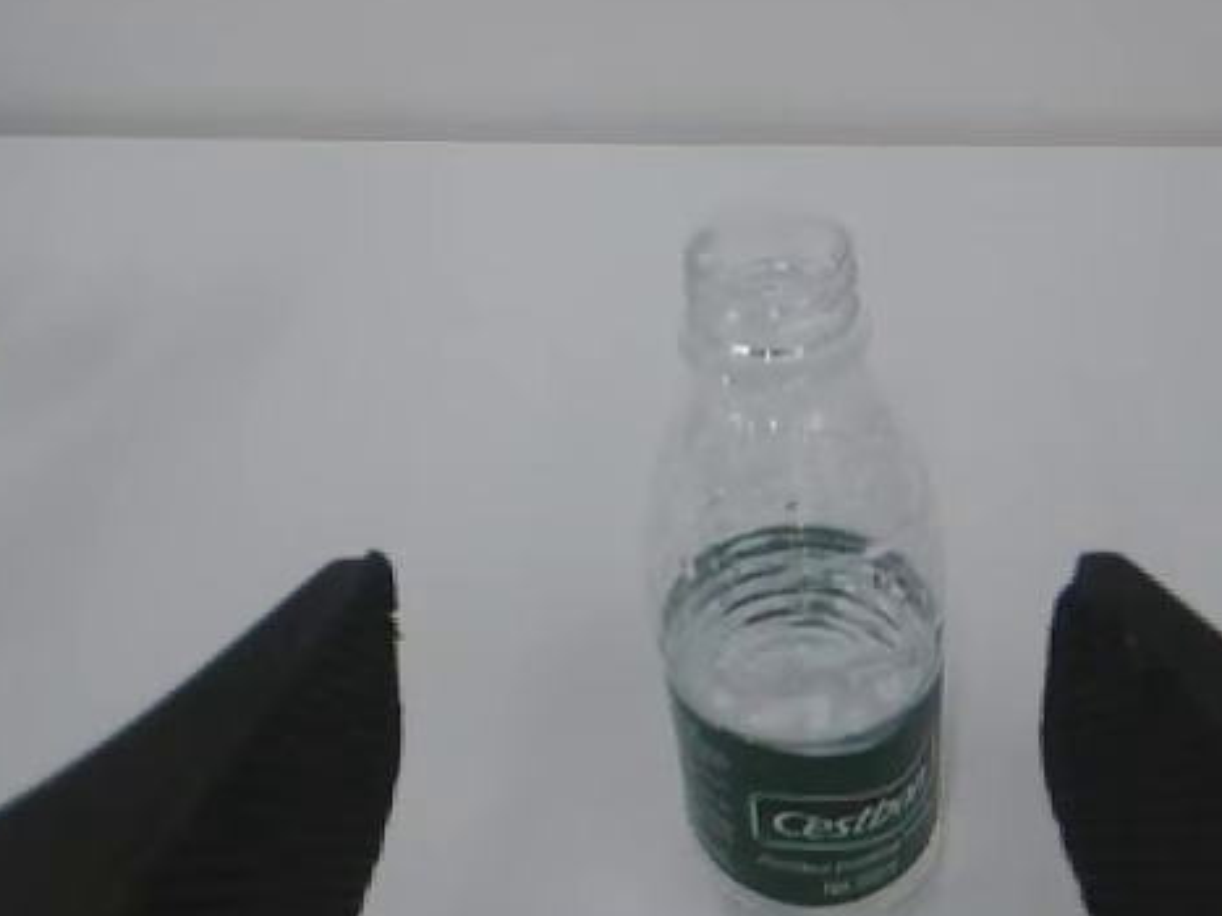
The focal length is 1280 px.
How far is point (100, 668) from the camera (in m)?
0.381
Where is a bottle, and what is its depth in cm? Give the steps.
Pixel: (791, 524)
Opposite edges: (650, 579), (938, 579)
Size in pixels = 938 - 650 = 288 px
Physical size: about 5.6 cm
Distance = focal length * physical size / size in pixels = 1280 * 5.6 / 288 = 24.9 cm
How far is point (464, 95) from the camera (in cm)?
63.8
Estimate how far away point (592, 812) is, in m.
0.326
